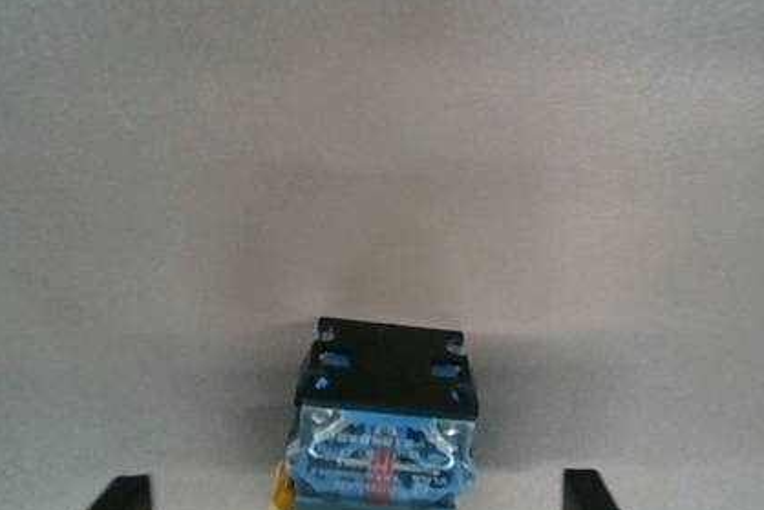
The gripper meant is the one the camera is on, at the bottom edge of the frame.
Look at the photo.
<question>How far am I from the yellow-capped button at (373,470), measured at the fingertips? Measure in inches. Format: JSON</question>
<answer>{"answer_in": 1.2}</answer>
